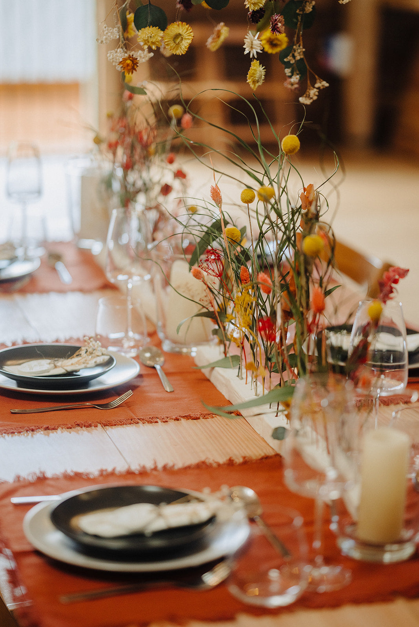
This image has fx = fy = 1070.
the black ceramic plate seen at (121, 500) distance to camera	1.3 m
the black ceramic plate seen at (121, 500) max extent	0.2 m
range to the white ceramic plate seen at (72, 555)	1.2 m
